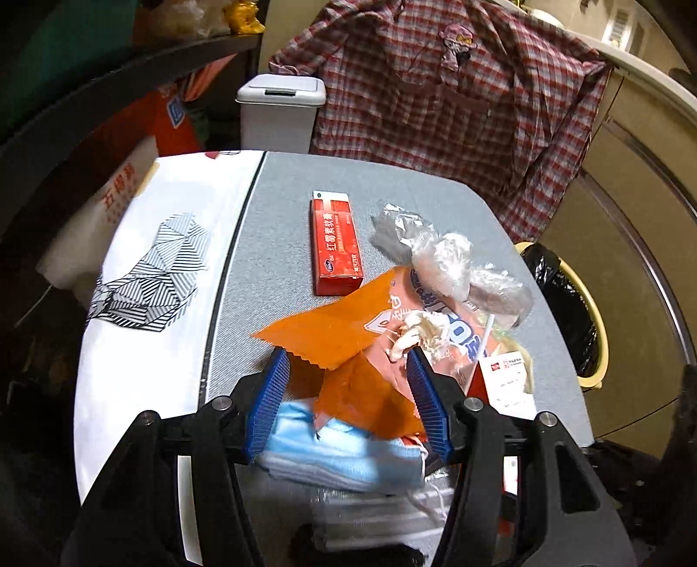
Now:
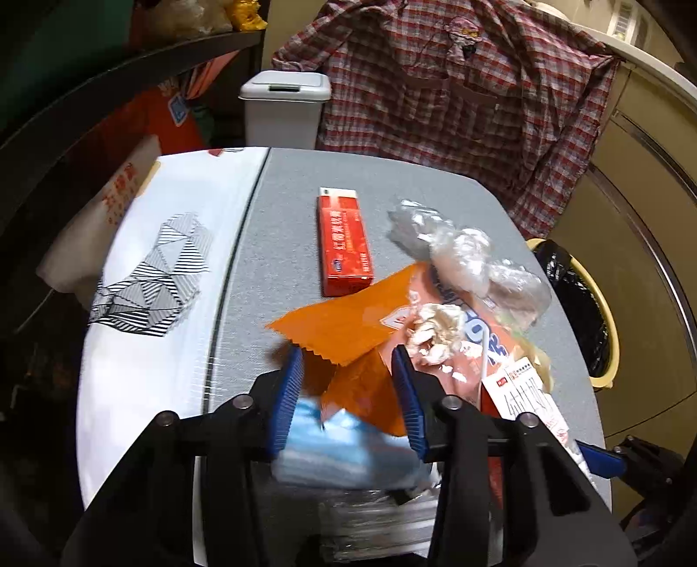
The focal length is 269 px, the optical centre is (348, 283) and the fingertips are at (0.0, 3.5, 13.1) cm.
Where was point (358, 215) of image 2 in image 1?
[350, 217]
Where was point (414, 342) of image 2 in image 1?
[398, 347]
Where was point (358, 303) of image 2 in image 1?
[343, 307]
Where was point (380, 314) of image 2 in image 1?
[365, 319]
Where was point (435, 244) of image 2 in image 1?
[416, 248]
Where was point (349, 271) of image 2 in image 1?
[340, 271]
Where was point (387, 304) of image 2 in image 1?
[371, 308]
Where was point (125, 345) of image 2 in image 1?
[123, 340]
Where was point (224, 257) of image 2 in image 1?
[220, 257]
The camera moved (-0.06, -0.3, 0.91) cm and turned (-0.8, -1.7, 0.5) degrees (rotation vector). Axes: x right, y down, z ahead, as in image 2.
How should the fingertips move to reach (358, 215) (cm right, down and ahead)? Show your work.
Match in image 1: (350, 217)
Lens distortion: small
Without the rotation = (350, 217) rotated by (0.8, 1.7, -0.5) degrees = (357, 213)
Parallax in y = 213 - 215 = -2 px, too small to triangulate
Depth by eye: about 22.6 cm
Right of the camera: about 0.9 cm
Down from the camera: about -5.9 cm
From the fingertips = (right, down, depth) - fingertips = (0.9, -5.9, 22.6) - (0.0, 3.5, 13.1) = (0.9, -9.4, 9.5) cm
If I closed now, would that point be between the fingertips? no
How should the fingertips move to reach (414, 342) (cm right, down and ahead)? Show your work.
Match in image 1: (398, 347)
Lens distortion: small
Without the rotation = (398, 347) rotated by (0.8, 1.7, -0.5) degrees = (407, 343)
Parallax in x = 407 - 414 = -7 px, too small to triangulate
Depth by eye: about 16.0 cm
Right of the camera: about 4.1 cm
Down from the camera: about 3.6 cm
From the fingertips = (right, down, depth) - fingertips = (4.1, 3.6, 16.0) - (0.0, 3.5, 13.1) = (4.1, 0.1, 2.9) cm
If I closed now, would that point be between the fingertips? no
